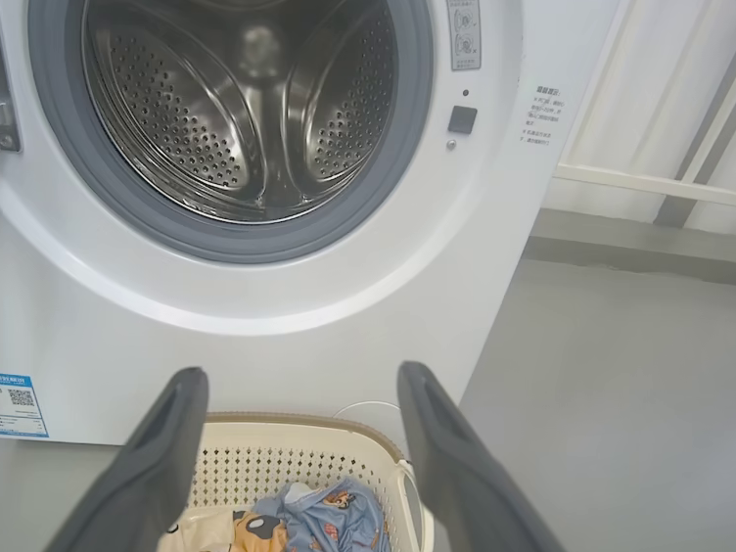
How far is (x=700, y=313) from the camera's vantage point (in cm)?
122.6

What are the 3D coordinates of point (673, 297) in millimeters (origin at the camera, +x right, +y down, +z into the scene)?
(759, 54, 1282)

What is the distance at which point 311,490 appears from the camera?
1.624ft

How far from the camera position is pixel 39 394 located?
1.637 feet

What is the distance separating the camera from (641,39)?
122.6 cm

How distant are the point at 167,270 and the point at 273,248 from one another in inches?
4.25

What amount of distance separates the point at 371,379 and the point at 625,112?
1.135 metres

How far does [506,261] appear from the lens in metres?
0.496

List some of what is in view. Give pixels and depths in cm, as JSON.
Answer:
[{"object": "basket", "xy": [277, 440], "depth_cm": 52.5}]

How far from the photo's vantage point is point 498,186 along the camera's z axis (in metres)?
0.453

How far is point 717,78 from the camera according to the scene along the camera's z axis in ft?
4.301

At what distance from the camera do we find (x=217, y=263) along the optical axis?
473 millimetres

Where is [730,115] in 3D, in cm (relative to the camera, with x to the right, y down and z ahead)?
(94.5, -41.8, 135.2)

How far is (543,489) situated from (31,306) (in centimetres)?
65.6

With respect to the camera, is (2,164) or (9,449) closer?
(2,164)

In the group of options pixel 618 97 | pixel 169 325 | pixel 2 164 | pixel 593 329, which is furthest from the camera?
pixel 618 97

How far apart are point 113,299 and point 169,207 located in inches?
4.27

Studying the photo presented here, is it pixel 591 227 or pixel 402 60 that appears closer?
pixel 402 60
